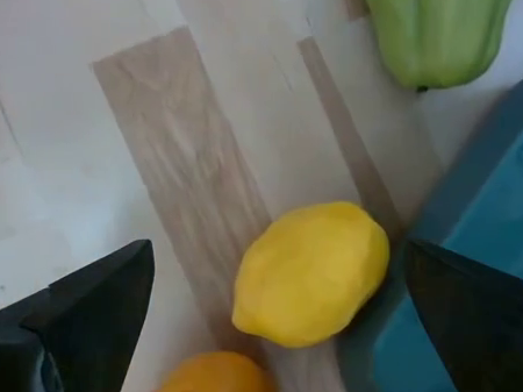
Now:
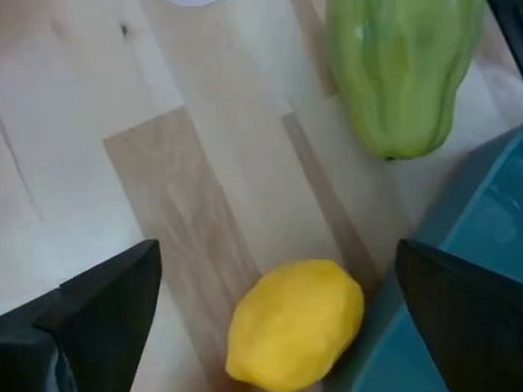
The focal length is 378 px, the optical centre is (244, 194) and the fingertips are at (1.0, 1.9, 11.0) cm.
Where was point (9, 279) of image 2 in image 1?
out of view
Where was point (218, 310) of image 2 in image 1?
[222, 255]
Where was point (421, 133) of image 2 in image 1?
[463, 54]
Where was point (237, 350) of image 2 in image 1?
[245, 301]
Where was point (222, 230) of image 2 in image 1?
[229, 169]
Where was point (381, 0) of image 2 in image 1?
out of view
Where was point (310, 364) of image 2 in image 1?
[328, 315]
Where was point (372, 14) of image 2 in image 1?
out of view
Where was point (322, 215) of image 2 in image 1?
[340, 153]
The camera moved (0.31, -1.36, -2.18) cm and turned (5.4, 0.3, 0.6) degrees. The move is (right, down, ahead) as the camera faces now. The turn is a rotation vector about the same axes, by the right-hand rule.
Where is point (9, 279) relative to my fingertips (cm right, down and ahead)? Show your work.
Same point in image 1: out of view, so can't triangulate
Depth ≈ 18.6 cm
Right of the camera = (x - centre x) × depth / focal length = (9 - 244) × 18.6 / 378 = -11.6 cm
Down from the camera = (y - centre y) × depth / focal length = (279 - 194) × 18.6 / 378 = 4.2 cm
From the fingertips = (right, down, depth) - fingertips = (-11.6, 4.2, 18.6) - (1.0, 1.9, 11.0) = (-12.6, 2.3, 7.6) cm
Would closing now pinch that exact spot? no
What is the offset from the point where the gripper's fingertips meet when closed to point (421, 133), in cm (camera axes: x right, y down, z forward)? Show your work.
Same point in image 1: (463, 54)
Lens distortion: small
Corrected for the turn = (463, 54) rotated by (-5.4, -0.3, -0.6) degrees = (453, 91)
Parallax in y = 91 - 133 = -42 px
Pixels from centre = 91 - 194 = -103 px
Depth = (focal length × move down - pixels from centre × move ahead) / parallax = (378 × (-1.36) - (-103) × (-2.18)) / (-42) = (-514.08 - 224.54) / (-42) = -738.62 / (-42) = 17.6 cm
Right of the camera = (x - centre x) × depth / focal length = (421 - 244) × 17.6 / 378 = 8.2 cm
Down from the camera = (y - centre y) × depth / focal length = (133 - 194) × 17.6 / 378 = -2.8 cm
From the fingertips = (right, down, depth) - fingertips = (8.2, -2.8, 17.6) - (1.0, 1.9, 11.0) = (7.2, -4.7, 6.6) cm
Would closing now pinch that exact spot? no
